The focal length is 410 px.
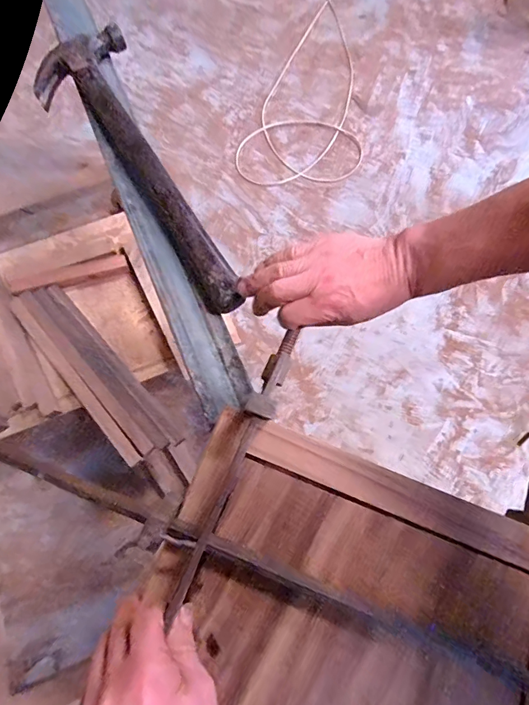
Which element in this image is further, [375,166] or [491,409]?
[375,166]

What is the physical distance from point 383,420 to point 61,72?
99.7 cm

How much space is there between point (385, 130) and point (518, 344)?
802 mm

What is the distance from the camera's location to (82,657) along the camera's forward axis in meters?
0.956

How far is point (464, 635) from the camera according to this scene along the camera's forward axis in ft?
1.091

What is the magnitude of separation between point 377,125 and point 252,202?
502 mm

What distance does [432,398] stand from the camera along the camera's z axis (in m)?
1.126

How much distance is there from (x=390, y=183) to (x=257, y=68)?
62.1 centimetres

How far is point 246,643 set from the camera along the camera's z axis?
1.080 ft

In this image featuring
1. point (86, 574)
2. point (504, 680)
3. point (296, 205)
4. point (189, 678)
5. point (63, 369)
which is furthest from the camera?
point (296, 205)

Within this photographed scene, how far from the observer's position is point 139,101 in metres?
1.362

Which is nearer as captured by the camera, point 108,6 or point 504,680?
point 504,680

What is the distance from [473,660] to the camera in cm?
32.6

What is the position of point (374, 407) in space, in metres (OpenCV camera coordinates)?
(0.302, 0.151, 1.122)

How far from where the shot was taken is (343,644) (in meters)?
0.329

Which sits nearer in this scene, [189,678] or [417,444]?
[189,678]

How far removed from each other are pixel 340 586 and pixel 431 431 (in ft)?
2.837

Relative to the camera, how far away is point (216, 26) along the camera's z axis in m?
1.431

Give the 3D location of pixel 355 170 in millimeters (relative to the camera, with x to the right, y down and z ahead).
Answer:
(292, -585, 1304)

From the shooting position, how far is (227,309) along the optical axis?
16.55 inches

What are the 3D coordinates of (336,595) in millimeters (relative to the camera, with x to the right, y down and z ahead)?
(59, 198, 332)

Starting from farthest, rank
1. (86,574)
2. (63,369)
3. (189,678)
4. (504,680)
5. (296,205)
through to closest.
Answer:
(296,205), (86,574), (63,369), (504,680), (189,678)

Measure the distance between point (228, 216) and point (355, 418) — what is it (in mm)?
715
